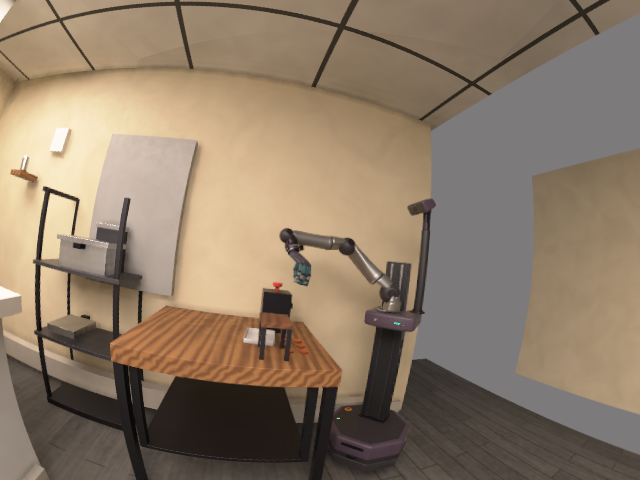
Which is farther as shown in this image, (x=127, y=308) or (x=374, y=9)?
(x=127, y=308)

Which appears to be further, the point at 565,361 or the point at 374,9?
the point at 565,361

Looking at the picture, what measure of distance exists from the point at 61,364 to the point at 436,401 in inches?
128.45

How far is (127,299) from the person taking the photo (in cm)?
147.9

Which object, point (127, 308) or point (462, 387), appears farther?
point (462, 387)

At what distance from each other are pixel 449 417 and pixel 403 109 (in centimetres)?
269.9

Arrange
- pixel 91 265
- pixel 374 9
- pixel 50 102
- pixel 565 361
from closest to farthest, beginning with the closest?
pixel 374 9
pixel 91 265
pixel 50 102
pixel 565 361

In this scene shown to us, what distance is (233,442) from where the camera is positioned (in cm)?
100.2

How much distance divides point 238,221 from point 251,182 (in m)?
0.279

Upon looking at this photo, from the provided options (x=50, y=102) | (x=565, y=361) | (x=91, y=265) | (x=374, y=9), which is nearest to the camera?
(x=374, y=9)

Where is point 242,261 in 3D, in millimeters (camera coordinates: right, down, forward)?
(-510, 141, 1707)

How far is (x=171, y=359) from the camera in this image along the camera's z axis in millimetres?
830

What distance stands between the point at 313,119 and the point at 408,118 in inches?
34.45

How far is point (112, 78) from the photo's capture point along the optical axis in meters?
1.456

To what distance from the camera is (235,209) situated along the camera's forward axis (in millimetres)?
1710

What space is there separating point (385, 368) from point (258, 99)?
6.711 ft

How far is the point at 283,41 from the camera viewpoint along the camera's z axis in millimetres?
1384

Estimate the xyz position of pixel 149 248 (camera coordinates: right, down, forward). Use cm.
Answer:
(-110.4, 5.5, 149.1)

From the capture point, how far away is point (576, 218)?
2121 millimetres

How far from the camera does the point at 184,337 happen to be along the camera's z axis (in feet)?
3.505

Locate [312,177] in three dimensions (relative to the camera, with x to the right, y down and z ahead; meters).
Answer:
(-0.053, -0.441, 1.856)

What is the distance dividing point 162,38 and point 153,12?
26.4 centimetres

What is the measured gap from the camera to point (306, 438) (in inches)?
38.29
